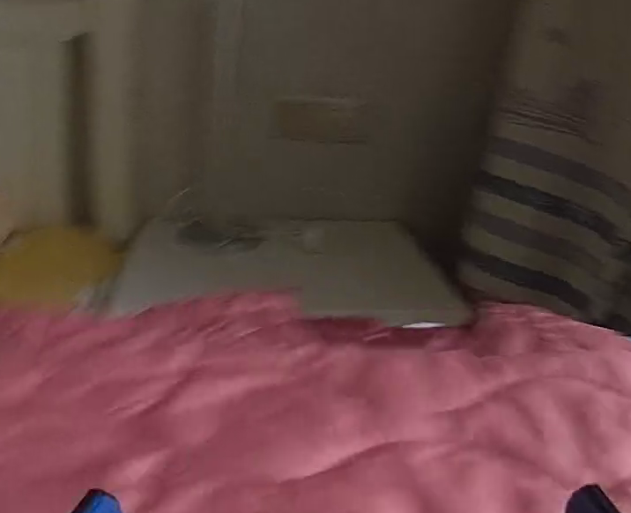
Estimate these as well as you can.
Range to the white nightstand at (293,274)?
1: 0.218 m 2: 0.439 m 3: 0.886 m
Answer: 3
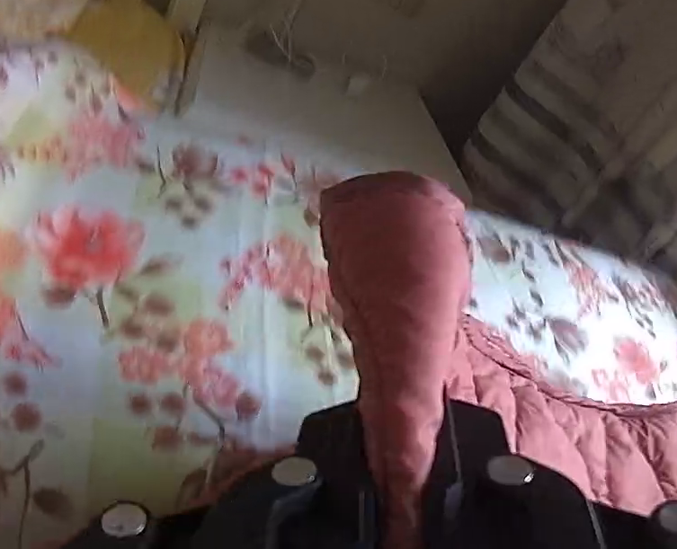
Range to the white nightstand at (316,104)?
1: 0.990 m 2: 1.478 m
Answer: 1
